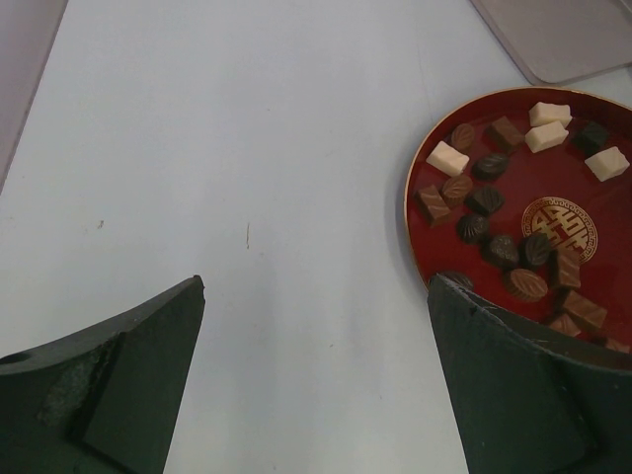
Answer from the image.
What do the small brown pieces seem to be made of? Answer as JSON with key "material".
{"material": "chocolate"}
How much more must the gripper move forward for its fingers to be level with the plate near 573,168 in millimetres? Number only.
217
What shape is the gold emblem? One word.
round
In the left-right direction, how far is the plate near 573,168 from the fingers in millimetres? Number only. Positive means right.
257
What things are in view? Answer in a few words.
chocolates, red tray, grey tray, white table, gripper fingers
